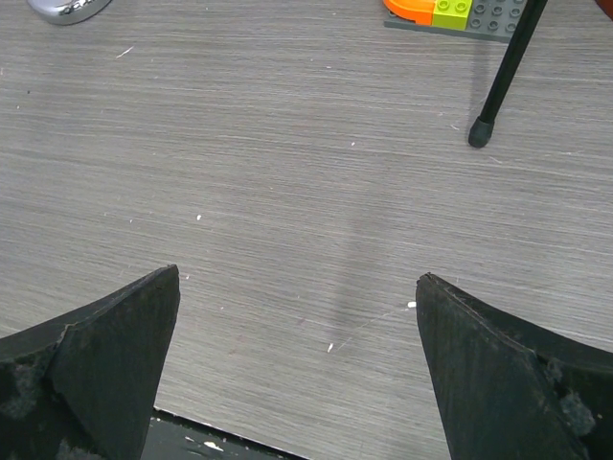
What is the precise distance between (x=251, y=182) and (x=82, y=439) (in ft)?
1.157

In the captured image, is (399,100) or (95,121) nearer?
(399,100)

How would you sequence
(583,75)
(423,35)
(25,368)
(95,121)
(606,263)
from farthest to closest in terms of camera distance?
(95,121), (423,35), (583,75), (606,263), (25,368)

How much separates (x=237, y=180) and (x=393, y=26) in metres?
0.226

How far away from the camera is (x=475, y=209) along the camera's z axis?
37.1cm

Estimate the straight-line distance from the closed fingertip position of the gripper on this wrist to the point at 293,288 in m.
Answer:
0.246

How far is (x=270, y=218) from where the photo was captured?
1.353 feet

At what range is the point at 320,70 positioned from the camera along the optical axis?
0.435m

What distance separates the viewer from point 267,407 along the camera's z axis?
14.75 inches

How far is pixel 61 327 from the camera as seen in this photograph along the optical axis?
0.089 m

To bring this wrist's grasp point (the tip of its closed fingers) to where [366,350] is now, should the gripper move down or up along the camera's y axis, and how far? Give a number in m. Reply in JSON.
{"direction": "down", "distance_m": 0.089}

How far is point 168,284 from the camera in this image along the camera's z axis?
5.41 inches

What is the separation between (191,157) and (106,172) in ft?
0.346

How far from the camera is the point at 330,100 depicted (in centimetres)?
42.5

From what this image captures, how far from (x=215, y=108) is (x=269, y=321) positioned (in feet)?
0.780

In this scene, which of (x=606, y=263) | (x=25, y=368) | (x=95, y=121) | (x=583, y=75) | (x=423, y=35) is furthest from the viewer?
(x=95, y=121)

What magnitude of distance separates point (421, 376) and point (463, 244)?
0.119 metres

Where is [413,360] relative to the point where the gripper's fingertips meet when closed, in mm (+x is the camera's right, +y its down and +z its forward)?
(96, 95, 207)

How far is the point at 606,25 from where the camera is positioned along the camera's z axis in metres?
0.379

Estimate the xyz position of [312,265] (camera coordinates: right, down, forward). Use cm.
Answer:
(0.6, 3.4, 39.3)

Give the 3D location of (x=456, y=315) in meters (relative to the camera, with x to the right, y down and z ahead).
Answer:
(0.040, 0.023, 0.110)

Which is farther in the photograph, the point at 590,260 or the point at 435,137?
the point at 435,137

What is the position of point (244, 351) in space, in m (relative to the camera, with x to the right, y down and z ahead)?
(-0.059, 0.115, 0.390)

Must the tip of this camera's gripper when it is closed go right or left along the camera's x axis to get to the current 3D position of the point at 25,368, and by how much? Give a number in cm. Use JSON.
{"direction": "left", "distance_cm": 4.2}

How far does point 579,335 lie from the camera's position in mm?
333

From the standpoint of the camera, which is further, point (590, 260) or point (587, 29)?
point (587, 29)

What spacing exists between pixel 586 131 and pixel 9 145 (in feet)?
2.091
